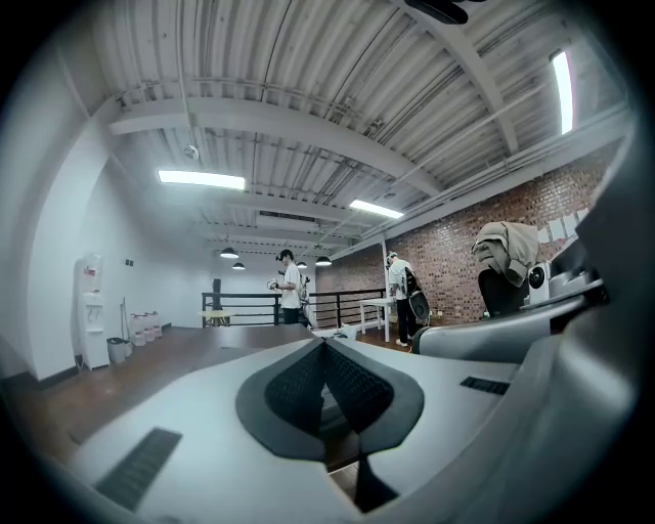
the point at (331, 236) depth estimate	5.76 m.
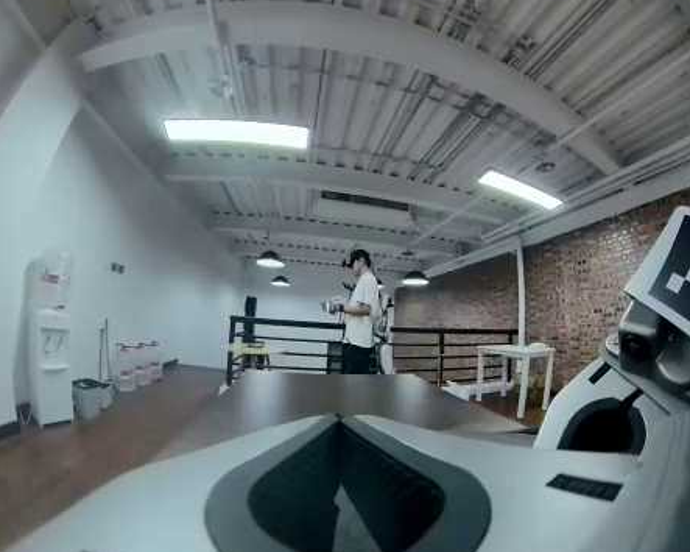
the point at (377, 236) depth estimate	5.16 m.
